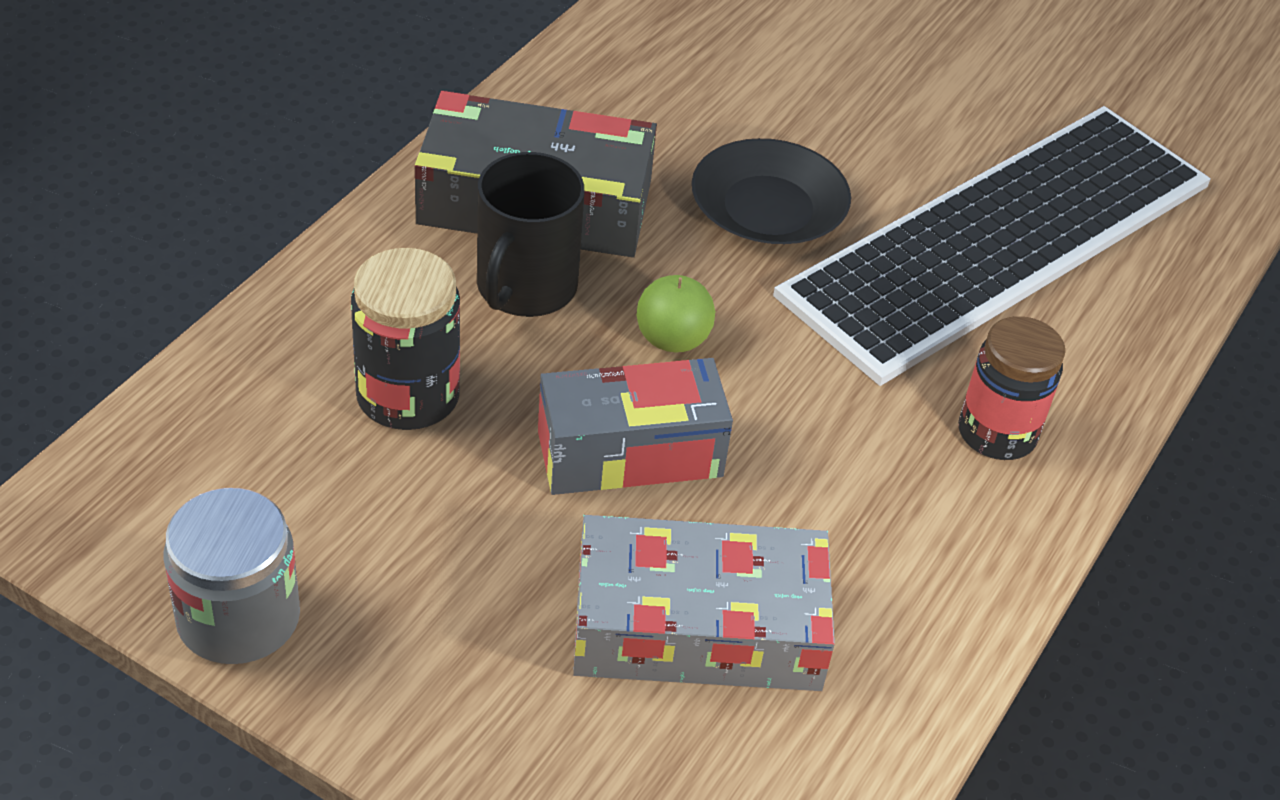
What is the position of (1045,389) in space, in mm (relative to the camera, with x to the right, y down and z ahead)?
(309, -8, 1404)

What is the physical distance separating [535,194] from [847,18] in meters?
0.481

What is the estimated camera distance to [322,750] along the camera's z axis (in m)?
1.241

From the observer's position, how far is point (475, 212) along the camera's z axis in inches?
62.30

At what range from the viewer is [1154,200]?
1678 mm

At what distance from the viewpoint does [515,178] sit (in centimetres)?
153.1

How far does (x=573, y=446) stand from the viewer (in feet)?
4.493

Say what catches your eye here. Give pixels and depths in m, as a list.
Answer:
- jar (406,338): 1.359 m
- keyboard (988,243): 1.617 m

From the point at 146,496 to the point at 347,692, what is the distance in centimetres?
23.6

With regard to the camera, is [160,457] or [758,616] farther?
[160,457]

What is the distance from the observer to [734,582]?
129.0 cm

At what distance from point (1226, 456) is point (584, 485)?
1.238m

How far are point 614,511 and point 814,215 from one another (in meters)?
0.389

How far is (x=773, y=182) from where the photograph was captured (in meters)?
1.672

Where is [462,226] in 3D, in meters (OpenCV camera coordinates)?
(-0.154, -0.150, 1.596)

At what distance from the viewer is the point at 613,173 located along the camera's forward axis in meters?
1.566

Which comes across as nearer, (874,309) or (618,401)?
(618,401)

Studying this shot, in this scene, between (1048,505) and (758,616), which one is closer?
(758,616)
